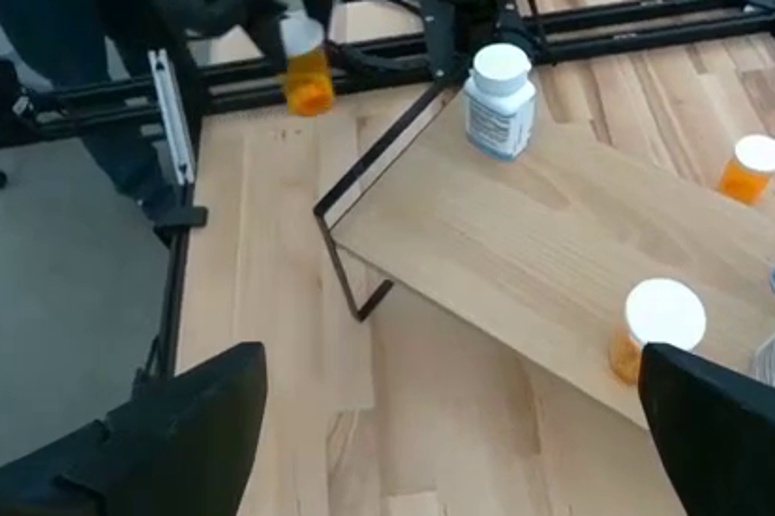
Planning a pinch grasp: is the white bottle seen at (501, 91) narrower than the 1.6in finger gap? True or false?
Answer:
False.
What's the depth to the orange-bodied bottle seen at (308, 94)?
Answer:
Around 49.7cm.
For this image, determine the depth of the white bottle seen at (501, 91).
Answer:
Around 44.5cm.
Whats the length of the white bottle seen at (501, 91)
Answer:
Around 9.0cm.
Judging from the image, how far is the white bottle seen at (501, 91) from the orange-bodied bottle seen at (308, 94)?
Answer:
Around 15.9cm.
